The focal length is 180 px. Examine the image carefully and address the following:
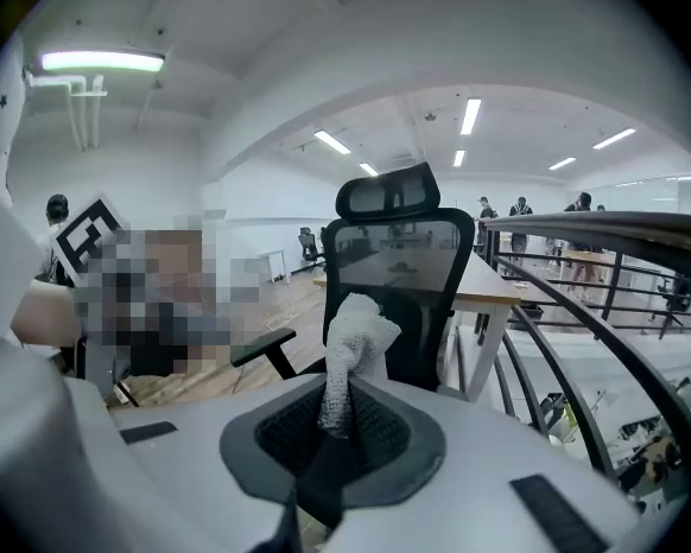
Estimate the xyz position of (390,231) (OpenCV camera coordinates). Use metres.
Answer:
(0.139, -0.140, 0.547)

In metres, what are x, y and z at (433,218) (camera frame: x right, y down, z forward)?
(0.244, -0.160, 0.461)

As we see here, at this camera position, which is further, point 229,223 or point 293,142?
point 293,142

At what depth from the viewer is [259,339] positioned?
0.555 metres

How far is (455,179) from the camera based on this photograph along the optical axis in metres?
4.526

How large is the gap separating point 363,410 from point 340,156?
17.687 feet

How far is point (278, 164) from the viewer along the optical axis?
3.590m

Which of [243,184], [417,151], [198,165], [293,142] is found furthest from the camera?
[417,151]

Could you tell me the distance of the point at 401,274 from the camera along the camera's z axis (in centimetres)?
52.0

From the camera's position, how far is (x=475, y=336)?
50.87 inches

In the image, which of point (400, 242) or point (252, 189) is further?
point (252, 189)

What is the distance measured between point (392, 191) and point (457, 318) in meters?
1.623

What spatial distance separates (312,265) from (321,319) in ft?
10.167

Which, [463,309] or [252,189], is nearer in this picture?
[463,309]

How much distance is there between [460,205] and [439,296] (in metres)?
5.675

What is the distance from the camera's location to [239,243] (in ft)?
10.091

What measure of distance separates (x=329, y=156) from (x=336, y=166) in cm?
76.1

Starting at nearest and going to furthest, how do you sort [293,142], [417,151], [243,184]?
[243,184]
[293,142]
[417,151]

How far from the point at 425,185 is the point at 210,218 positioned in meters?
3.320

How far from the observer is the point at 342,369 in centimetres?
9.8

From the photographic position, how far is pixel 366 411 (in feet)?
0.252

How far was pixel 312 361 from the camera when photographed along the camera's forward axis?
1316 millimetres

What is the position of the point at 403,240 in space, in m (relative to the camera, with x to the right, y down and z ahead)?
(0.172, -0.109, 0.521)
